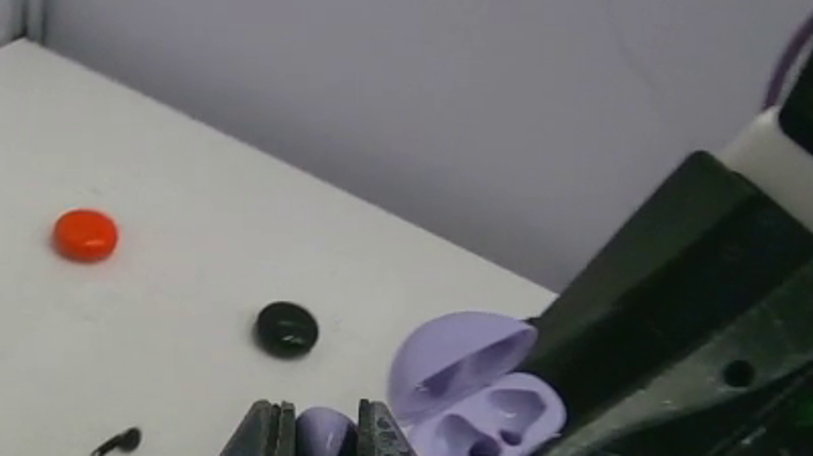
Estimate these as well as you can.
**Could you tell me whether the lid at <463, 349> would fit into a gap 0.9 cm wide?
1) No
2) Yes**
1

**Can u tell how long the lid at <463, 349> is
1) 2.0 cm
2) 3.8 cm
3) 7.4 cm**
2

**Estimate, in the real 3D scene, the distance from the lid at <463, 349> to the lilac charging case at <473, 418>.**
1.9 cm

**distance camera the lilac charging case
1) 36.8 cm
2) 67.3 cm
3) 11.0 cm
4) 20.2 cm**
4

